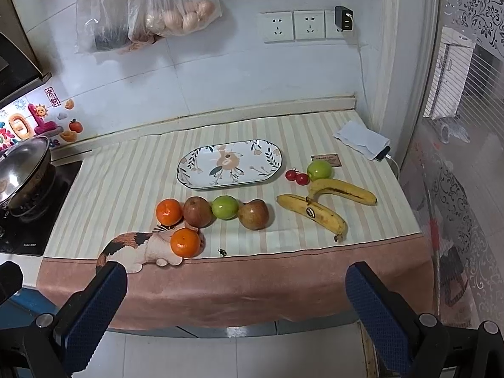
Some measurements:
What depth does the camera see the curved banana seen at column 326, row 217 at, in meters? Looks like 0.526 m.
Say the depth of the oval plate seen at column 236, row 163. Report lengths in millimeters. Its depth is about 706 mm.
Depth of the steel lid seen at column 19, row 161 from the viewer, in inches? The depth is 25.2 in.
